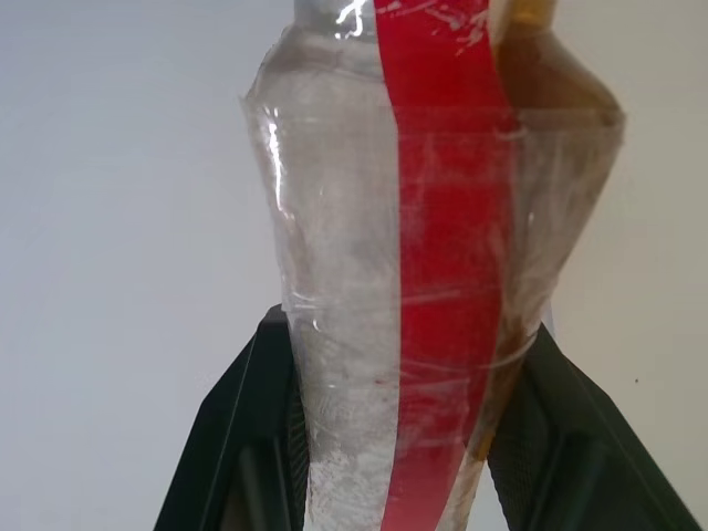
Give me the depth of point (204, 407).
approx. 6.4 cm

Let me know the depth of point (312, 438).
approx. 7.5 cm

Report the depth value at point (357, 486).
approx. 7.8 cm

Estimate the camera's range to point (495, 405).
approx. 6.9 cm

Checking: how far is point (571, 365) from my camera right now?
approx. 6.8 cm

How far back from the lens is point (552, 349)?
approx. 7.0 cm

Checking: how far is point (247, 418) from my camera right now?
approx. 6.2 cm

